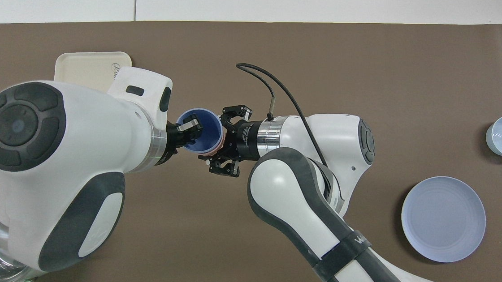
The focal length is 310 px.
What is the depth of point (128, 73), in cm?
37.5
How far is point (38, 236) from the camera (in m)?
0.257
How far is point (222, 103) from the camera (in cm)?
87.7
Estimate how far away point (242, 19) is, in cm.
90.7
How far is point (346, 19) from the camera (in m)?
0.910
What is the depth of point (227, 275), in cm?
81.6
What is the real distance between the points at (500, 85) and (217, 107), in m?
0.813
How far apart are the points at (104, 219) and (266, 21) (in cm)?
77.5
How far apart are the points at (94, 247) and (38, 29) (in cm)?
90.1
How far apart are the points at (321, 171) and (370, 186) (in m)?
0.492
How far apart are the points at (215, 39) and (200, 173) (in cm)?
39.2
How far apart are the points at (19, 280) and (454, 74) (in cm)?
123.3
